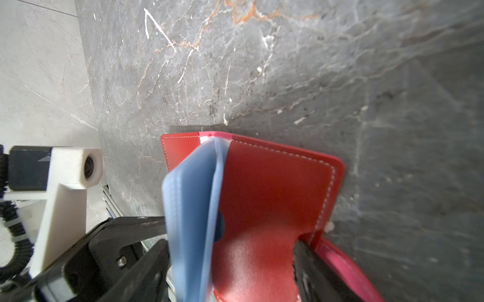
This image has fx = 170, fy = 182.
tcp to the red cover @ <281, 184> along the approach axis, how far 1.6 centimeters.
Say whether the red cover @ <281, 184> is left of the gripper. Nope.
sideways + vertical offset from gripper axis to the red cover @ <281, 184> Right: 2.9 centimeters, up: 2.8 centimeters.
